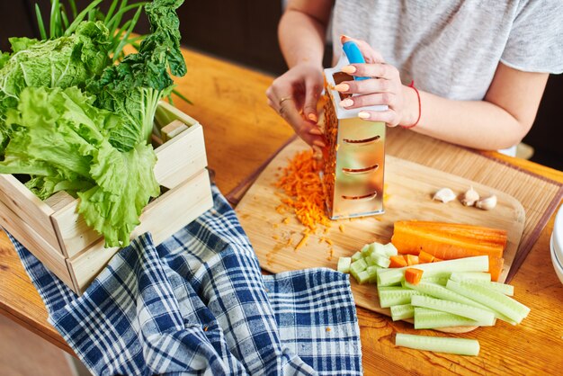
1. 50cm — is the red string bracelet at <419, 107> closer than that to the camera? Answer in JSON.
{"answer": false}
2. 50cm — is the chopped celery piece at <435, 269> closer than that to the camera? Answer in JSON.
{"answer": false}
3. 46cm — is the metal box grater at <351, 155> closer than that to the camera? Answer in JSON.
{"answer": false}
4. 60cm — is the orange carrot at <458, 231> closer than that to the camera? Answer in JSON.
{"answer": false}
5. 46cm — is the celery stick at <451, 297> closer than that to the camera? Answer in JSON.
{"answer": false}
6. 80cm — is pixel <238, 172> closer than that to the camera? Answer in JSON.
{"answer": false}
